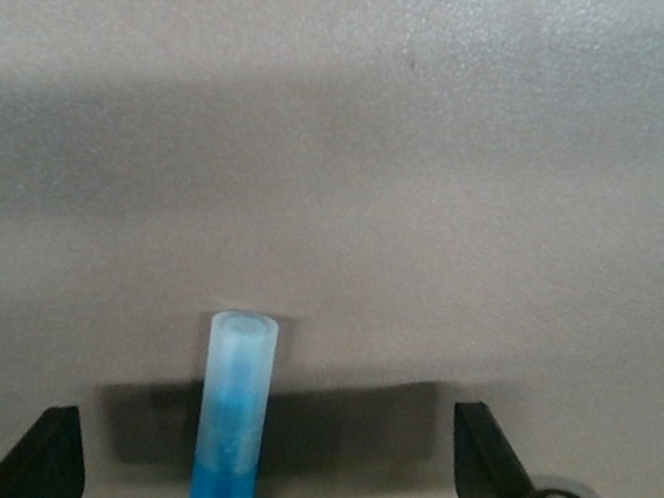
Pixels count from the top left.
Lining my fingers up with the blue marker at <243, 338> takes a sideways move of 0.4 centimeters to the left.
The end-effector-frame vertical offset from the gripper line to the blue marker at <243, 338> comes out to 2.7 centimeters up.
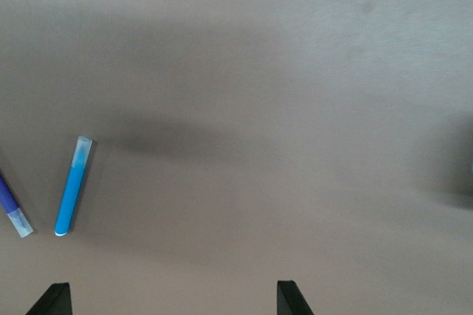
Lining my fingers up with the blue marker at <84, 143> takes a sideways move of 11.0 centimeters to the left.
The end-effector-frame vertical offset from the gripper line to the blue marker at <84, 143> comes out to 5.3 centimeters up.
